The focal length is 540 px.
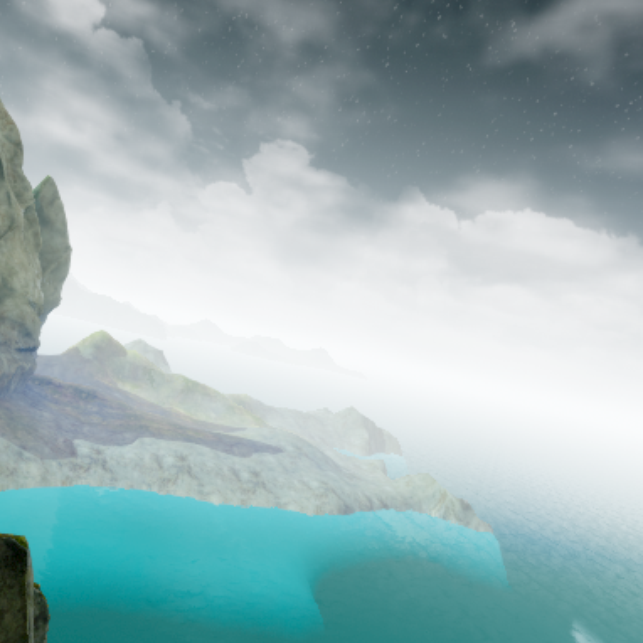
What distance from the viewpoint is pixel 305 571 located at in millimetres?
42934

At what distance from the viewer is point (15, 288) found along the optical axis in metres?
48.4

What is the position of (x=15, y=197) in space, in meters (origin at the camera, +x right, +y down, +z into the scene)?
(-32.25, -12.97, 53.95)

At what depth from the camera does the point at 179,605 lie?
1358 inches

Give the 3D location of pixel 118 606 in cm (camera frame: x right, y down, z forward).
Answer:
(-1335, 1874, 3314)

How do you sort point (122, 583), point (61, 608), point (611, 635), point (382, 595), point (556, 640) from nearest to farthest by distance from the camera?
point (61, 608), point (122, 583), point (382, 595), point (556, 640), point (611, 635)

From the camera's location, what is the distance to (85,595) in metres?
32.4

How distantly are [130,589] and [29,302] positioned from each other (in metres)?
30.4

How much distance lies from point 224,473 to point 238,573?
1363 cm

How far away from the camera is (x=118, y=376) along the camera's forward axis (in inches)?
2887

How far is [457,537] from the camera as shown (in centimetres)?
5948

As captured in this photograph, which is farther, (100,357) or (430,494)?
(100,357)

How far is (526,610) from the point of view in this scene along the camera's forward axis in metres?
56.0

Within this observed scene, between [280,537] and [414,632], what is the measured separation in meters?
18.1

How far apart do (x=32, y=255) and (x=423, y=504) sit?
51408 mm

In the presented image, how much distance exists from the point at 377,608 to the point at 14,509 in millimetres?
34791

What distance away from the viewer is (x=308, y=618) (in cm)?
3743

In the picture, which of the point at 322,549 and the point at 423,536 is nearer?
the point at 322,549

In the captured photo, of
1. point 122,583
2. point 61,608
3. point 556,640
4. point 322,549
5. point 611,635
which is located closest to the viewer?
point 61,608

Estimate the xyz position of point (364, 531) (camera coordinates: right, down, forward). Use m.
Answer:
(4.09, 21.33, 54.44)

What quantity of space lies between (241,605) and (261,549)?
6.38 m

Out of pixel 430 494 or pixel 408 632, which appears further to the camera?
pixel 430 494

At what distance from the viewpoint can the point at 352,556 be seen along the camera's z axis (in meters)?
52.0
